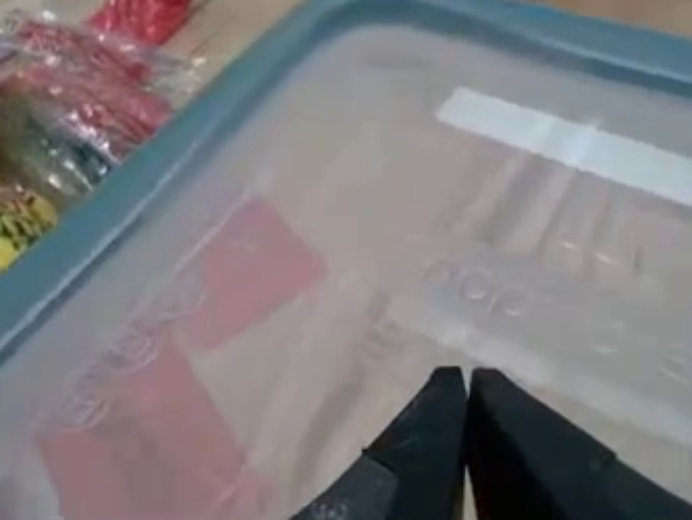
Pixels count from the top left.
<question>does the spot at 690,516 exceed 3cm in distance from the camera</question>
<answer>yes</answer>
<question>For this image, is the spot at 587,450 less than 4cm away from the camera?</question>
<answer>no</answer>
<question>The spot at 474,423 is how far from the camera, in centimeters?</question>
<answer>approx. 9.1cm</answer>
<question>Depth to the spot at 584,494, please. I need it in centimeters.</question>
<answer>approx. 6.4cm</answer>
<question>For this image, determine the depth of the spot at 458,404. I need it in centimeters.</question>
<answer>approx. 9.1cm</answer>
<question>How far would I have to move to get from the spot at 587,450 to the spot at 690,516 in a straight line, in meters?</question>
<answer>approx. 0.016m</answer>
